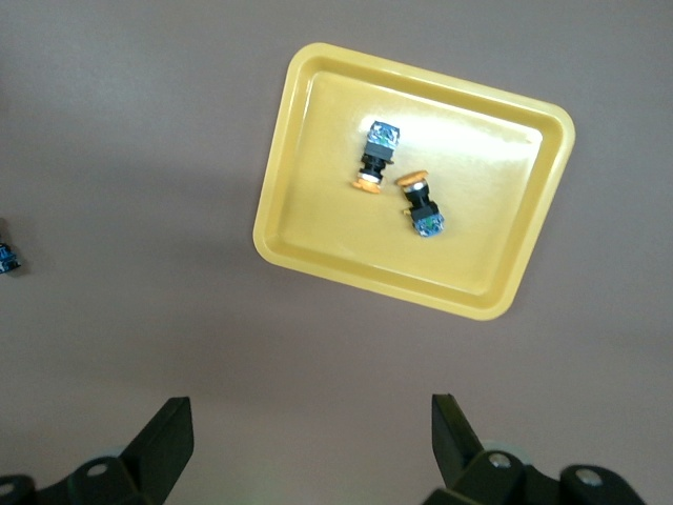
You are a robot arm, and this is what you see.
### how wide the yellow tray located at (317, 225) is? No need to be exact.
roughly 33 cm

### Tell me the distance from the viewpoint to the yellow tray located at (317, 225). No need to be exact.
roughly 52 cm

